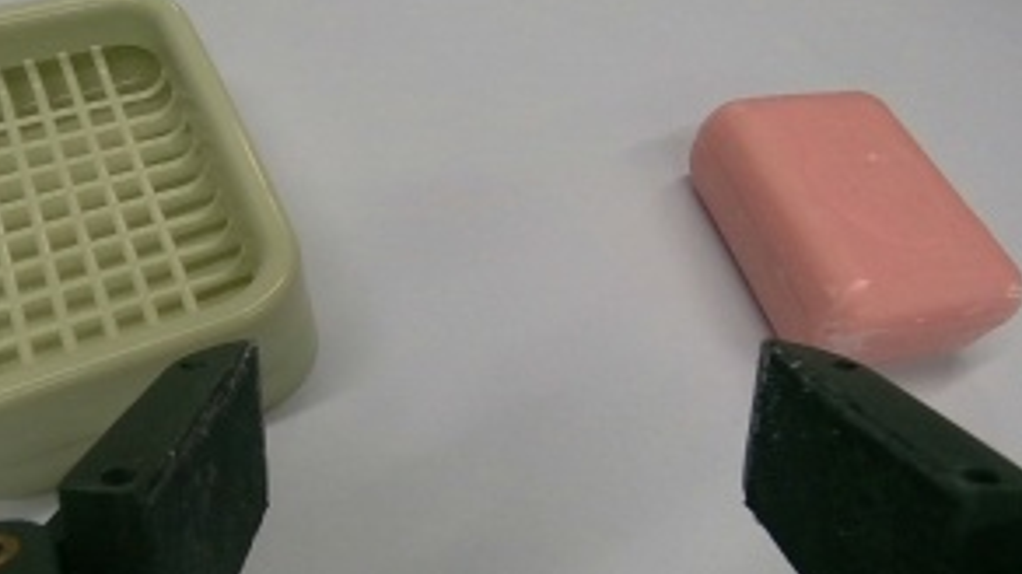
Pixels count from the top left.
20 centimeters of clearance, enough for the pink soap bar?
Yep
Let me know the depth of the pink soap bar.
Approximately 17.3 centimeters
